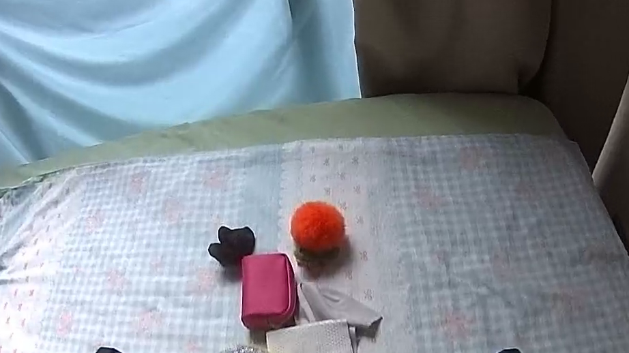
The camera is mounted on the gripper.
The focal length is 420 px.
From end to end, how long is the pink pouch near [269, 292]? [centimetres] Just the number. 9.8
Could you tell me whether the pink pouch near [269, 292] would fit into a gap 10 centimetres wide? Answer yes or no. yes
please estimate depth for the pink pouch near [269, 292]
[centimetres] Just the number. 51.2
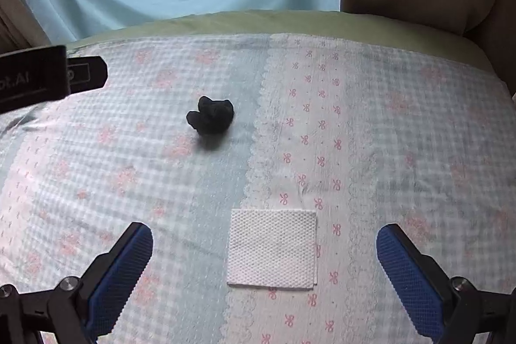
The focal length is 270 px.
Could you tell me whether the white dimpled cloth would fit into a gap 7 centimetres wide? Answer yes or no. no
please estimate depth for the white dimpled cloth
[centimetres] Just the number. 29.6
